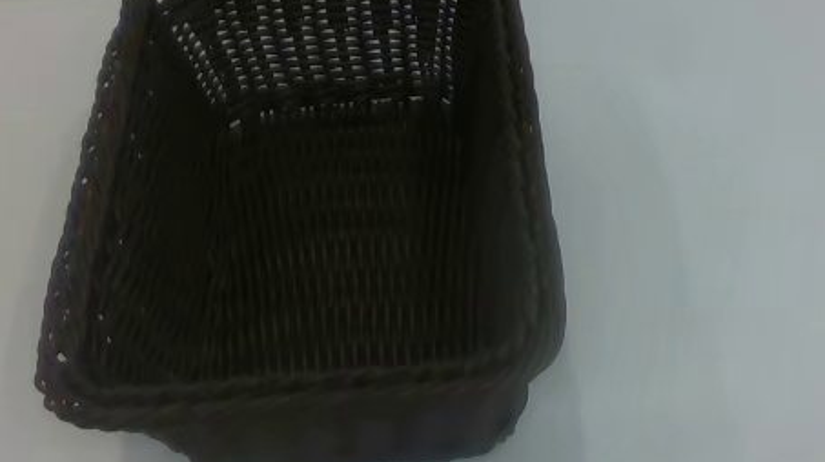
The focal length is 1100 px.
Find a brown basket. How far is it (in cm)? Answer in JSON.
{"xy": [305, 282], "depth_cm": 53.7}
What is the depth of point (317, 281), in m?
0.537
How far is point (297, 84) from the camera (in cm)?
62.3
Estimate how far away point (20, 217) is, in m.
0.603
